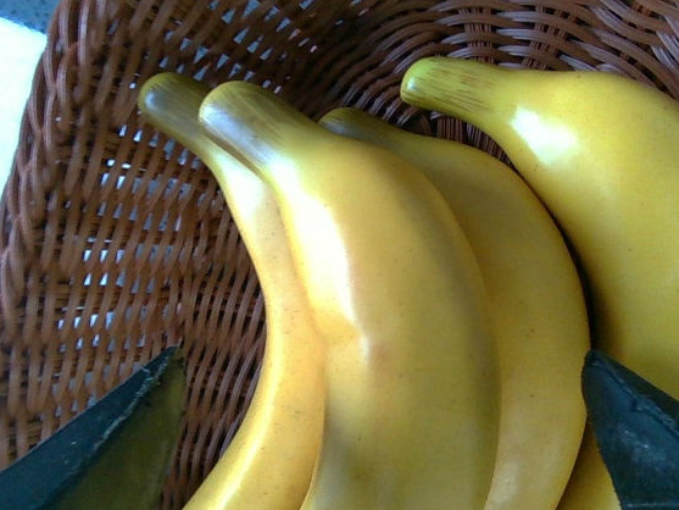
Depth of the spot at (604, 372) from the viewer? ~93 mm.
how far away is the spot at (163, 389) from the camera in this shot ~87 mm.
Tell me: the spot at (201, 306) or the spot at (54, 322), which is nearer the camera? The spot at (54, 322).
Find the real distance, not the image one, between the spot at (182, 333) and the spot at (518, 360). ~126 mm.
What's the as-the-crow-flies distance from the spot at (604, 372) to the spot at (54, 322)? ~152 mm.
